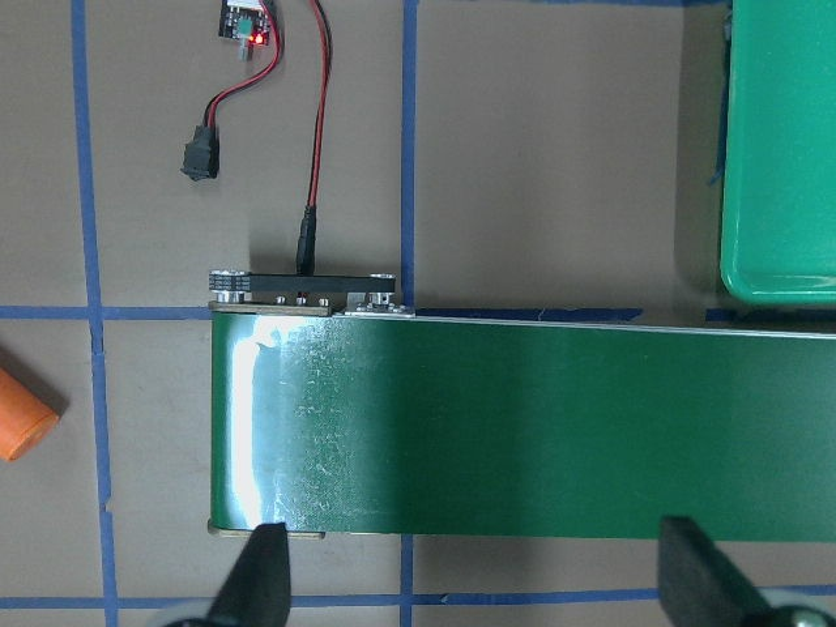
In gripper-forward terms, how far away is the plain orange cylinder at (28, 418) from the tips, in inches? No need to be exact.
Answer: 11 in
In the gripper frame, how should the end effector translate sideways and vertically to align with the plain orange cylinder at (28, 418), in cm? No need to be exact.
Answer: 31 cm left, 5 cm down
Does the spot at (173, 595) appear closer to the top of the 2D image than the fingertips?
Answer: no
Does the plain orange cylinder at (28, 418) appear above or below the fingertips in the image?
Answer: above
